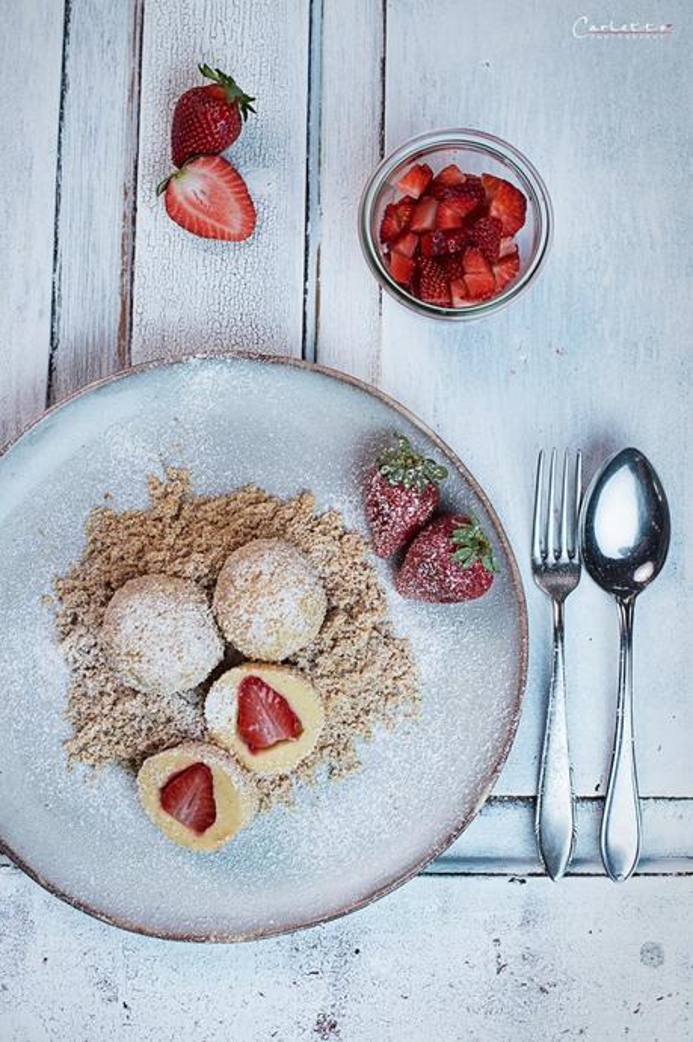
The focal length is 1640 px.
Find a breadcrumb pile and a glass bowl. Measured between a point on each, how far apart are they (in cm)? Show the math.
Breadcrumb pile: pixel (198, 554), depth ≈ 74.0 cm
Glass bowl: pixel (468, 162), depth ≈ 77.1 cm
Offset across the image ≈ 22.2 cm
Depth offset = 77.1 - 74.0 = 3.1 cm
Distance = √(offset across the image² + depth offset²) = √(22.2² + 3.1²) = 22.4 cm
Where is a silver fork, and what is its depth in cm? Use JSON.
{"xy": [556, 585], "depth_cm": 76.0}
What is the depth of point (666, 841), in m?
0.775
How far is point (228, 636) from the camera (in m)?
0.726
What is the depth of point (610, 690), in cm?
77.1
